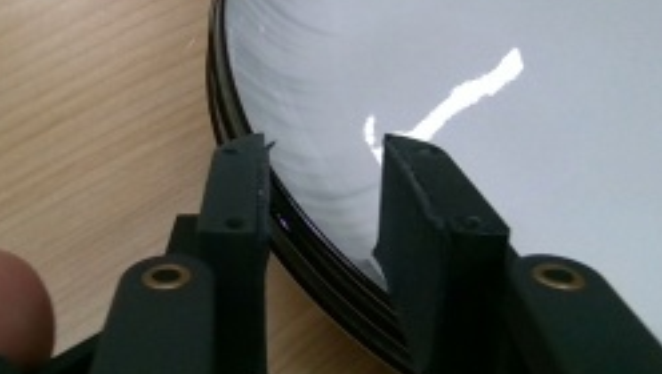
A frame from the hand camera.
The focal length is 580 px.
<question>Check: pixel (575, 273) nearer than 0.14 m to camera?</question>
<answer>Yes</answer>
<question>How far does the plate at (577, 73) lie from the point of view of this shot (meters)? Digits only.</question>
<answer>0.171</answer>
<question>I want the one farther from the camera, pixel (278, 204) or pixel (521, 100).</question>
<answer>pixel (521, 100)</answer>
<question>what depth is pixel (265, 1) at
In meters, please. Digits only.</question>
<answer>0.139</answer>
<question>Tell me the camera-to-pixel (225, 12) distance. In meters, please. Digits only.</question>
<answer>0.113</answer>
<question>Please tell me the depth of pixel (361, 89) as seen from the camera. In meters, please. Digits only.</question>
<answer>0.154</answer>
